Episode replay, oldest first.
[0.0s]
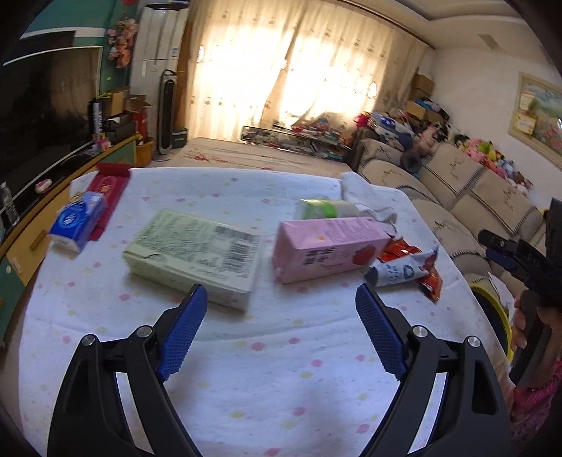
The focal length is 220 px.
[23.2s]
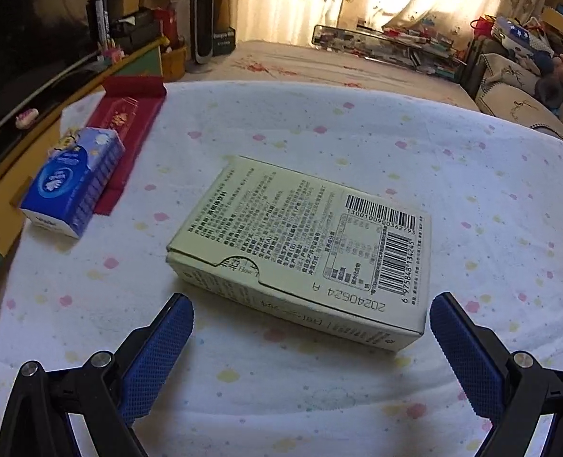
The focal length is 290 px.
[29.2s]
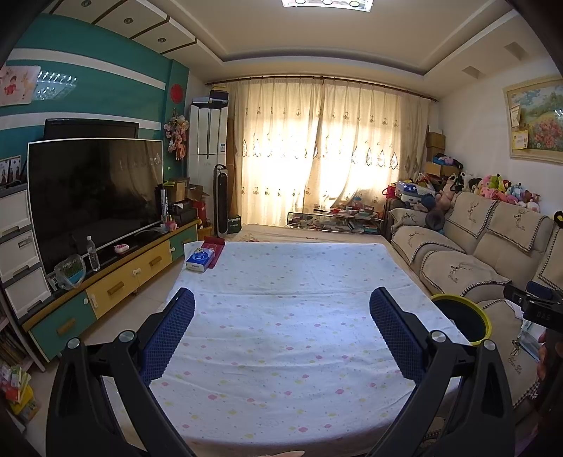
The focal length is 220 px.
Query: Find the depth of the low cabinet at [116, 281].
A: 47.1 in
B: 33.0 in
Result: A
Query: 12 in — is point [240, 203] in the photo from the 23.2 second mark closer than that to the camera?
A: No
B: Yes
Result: B
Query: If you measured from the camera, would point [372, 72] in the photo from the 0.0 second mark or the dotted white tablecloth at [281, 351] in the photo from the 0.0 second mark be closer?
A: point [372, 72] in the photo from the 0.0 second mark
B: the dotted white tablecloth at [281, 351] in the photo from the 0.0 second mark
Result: B
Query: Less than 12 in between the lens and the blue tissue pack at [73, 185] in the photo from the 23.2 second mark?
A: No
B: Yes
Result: B
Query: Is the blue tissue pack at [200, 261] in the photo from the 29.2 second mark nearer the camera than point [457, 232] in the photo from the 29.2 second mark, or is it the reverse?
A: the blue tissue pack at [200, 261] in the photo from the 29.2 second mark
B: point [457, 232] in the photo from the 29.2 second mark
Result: A
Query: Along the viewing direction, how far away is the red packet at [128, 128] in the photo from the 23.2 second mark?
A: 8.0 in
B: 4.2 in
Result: A
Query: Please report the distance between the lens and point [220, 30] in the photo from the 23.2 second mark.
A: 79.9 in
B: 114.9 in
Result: A
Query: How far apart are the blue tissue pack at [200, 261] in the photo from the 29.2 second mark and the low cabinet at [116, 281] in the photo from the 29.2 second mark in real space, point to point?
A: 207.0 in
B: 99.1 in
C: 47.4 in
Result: C
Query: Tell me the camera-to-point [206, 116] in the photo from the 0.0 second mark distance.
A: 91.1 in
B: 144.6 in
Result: A
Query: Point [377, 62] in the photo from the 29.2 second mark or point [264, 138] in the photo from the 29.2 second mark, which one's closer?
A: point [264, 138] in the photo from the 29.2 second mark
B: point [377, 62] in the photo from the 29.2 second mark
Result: B
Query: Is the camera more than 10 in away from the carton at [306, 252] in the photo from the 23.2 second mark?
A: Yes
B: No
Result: B
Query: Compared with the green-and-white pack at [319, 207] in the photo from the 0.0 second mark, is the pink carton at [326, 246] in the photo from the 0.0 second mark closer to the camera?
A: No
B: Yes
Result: B
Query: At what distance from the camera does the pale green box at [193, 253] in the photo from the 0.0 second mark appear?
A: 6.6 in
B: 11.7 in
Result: A
